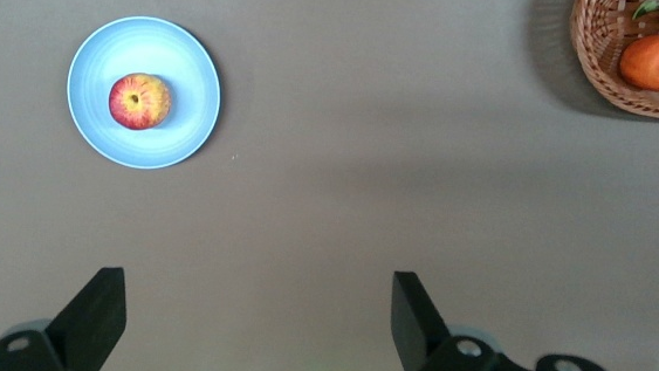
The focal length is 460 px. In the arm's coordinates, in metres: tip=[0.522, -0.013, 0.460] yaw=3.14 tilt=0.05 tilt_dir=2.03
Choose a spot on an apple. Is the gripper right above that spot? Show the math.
Apple: at (139, 100)
Going straight down, the gripper lands at: (273, 126)
Offset right in the picture ≈ -0.161 m
Offset up in the picture ≈ 0.045 m
Picture right, in the arm's axes = (cos(yaw), sin(yaw)) = (cos(3.14), sin(3.14)) = (-1.000, 0.002)
Picture up, in the arm's axes = (-sin(yaw), cos(yaw)) = (-0.002, -1.000)
Move = offset right * picture right + offset up * picture up = -0.161 * (-1.000, 0.002) + 0.045 * (-0.002, -1.000) = (0.161, -0.045) m
Goal = tip + move = (0.522, -0.013) + (0.161, -0.045) = (0.683, -0.058) m
Length of the move = sqrt(0.161^2 + (-0.045)^2) = 0.167 m
Lined up (within 0.02 m)? 0.167 >= 0.02, so no
